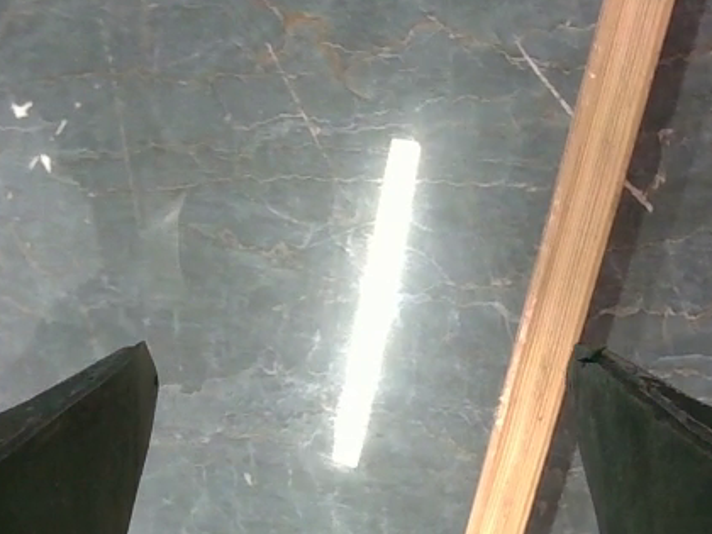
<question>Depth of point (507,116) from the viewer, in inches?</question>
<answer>Approximately 9 in</answer>
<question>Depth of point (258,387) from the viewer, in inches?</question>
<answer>Approximately 12 in</answer>
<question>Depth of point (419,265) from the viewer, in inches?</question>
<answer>Approximately 10 in</answer>
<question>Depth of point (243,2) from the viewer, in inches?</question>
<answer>Approximately 11 in</answer>
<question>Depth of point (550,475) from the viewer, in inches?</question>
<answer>Approximately 10 in</answer>
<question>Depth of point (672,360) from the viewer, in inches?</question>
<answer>Approximately 9 in</answer>
